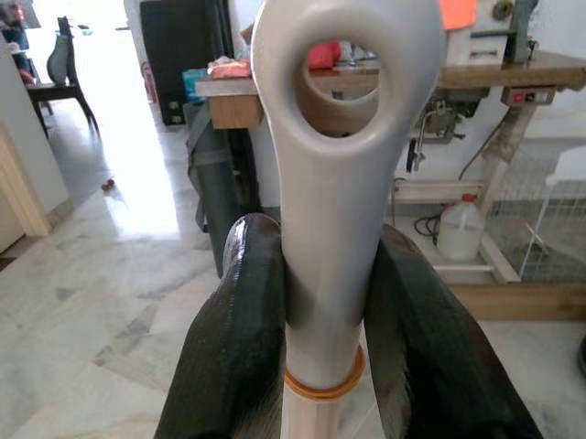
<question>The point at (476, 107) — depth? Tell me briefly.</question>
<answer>I'd estimate 114.6 centimetres.</answer>
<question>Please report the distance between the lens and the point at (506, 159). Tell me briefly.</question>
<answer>Around 116.7 centimetres.</answer>
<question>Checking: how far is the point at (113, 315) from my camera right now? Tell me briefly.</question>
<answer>It's about 118.3 centimetres away.</answer>
